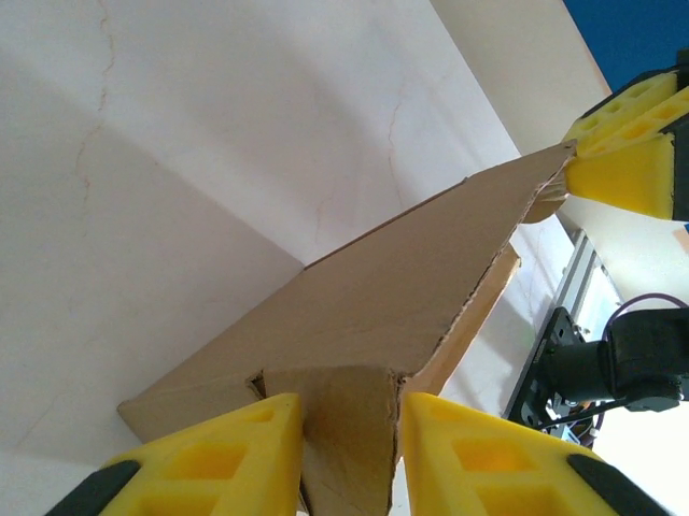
How far back from the lens is the point at (191, 441)?
[A] 42 millimeters
[B] 70 millimeters
Answer: B
how far away is the point at (196, 152) from the camera in this shot
[A] 147 millimeters
[B] 291 millimeters
[C] 576 millimeters
[D] 1142 millimeters
Answer: B
In the actual world, the point at (238, 140) is how far from the point at (496, 82)?
[A] 511 millimeters
[B] 1608 millimeters
[C] 906 millimeters
Answer: A
Tell me which of the point at (29, 427) and the point at (238, 140) sits nearer to the lens.
[A] the point at (29, 427)
[B] the point at (238, 140)
Answer: A
Need the closer of the point at (466, 119) and the point at (202, 119) to the camera.
[A] the point at (466, 119)
[B] the point at (202, 119)
Answer: B
Estimate the real-world distance between the point at (466, 119) and the point at (196, 152).
[A] 691 millimeters
[B] 392 millimeters
[C] 222 millimeters
Answer: B
Not the pixel distance, the real one: how far is the point at (202, 119) from the point at (29, 427)?
[A] 439 millimeters
[B] 213 millimeters
[C] 906 millimeters
Answer: B
